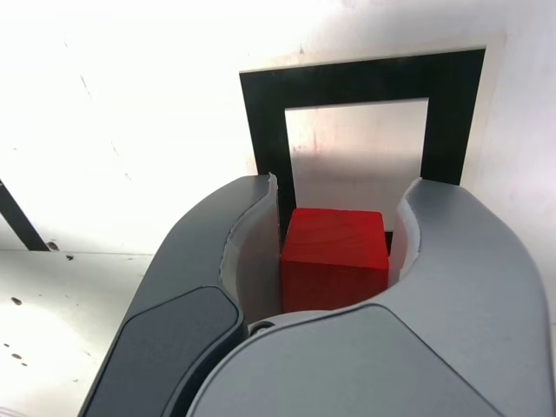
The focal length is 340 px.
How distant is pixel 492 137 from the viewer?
14.4cm

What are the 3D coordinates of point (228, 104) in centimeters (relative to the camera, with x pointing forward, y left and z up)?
(15.7, 2.2, 4.8)

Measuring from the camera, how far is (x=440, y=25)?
125 millimetres

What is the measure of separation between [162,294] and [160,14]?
12.1 cm

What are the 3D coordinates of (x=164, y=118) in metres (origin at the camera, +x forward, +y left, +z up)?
(0.168, 0.055, 0.045)

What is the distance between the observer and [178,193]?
0.194 meters

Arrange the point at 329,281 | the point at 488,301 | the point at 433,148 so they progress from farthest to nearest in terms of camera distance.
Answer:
the point at 433,148
the point at 329,281
the point at 488,301

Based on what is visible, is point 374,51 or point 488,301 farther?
point 374,51

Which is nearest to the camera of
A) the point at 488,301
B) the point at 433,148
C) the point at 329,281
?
the point at 488,301

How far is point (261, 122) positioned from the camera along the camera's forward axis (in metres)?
0.160

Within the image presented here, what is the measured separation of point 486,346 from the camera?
0.055 meters

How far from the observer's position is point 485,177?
155 mm

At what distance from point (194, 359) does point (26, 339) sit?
14.97 inches

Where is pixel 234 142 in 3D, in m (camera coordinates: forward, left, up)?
(0.168, 0.020, 0.033)

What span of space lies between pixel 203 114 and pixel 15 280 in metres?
0.241

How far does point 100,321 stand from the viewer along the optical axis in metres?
0.293

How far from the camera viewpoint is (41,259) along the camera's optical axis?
256 millimetres

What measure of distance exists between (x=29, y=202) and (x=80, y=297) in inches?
3.73

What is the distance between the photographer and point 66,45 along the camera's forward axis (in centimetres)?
15.5

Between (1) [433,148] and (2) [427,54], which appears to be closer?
(2) [427,54]

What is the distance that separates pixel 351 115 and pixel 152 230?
141 mm

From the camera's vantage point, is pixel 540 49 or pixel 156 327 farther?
pixel 540 49

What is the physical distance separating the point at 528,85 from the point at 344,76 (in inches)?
2.79
